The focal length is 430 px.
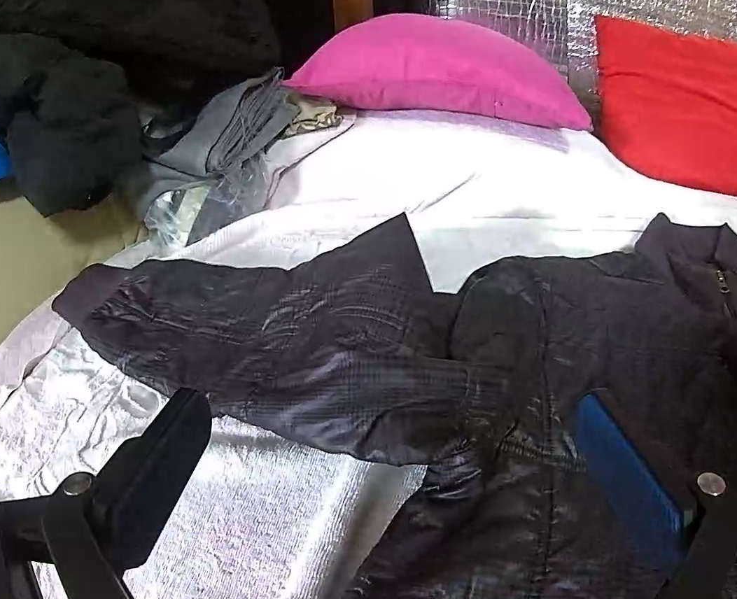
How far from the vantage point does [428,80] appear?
1.589 ft

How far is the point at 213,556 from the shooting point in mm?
193

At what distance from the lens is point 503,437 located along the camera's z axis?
228mm

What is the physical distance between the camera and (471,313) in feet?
1.019

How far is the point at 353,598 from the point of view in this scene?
0.164 m

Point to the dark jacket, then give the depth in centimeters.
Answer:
[533, 348], 28.3 centimeters

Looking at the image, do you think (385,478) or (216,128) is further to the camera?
(216,128)

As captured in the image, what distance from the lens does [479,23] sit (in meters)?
0.797

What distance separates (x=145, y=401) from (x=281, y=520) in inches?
6.38

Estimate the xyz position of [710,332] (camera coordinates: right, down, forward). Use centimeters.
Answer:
(28.2, 3.4, 27.4)

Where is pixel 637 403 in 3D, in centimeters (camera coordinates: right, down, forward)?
(18.0, 7.4, 24.4)

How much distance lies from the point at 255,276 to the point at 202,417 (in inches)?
11.50

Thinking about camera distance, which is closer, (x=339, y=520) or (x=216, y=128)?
(x=339, y=520)

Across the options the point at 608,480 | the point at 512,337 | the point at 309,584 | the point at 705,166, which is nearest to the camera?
the point at 608,480

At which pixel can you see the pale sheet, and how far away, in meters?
[463, 187], 0.512 meters

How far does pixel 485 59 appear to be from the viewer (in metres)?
0.471

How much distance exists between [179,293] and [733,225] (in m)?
0.701

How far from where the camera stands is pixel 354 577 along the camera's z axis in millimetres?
173

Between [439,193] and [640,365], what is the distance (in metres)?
0.327
